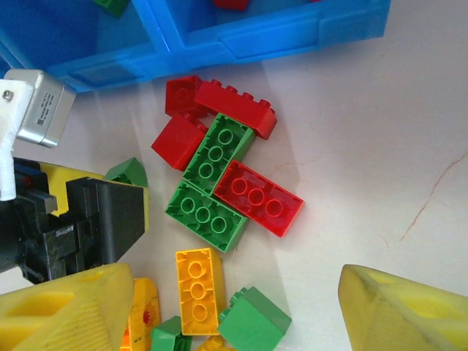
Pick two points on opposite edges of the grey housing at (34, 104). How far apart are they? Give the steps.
True size ≈ 4.1 cm
Edges: (23, 139), (45, 73)
Size in the image = sqrt((45 - 23)^2 + (139 - 73)^2) = 70 px
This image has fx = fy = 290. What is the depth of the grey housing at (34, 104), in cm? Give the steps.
Depth = focal length * true size / size in the image = 290 * 4.1 / 70 = 17.0 cm
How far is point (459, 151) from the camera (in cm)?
19.4
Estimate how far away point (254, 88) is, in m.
0.255
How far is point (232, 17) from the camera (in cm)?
26.7
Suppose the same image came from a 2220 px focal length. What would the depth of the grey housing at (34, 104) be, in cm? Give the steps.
Depth = focal length * true size / size in the image = 2220 * 4.1 / 70 = 130.0 cm
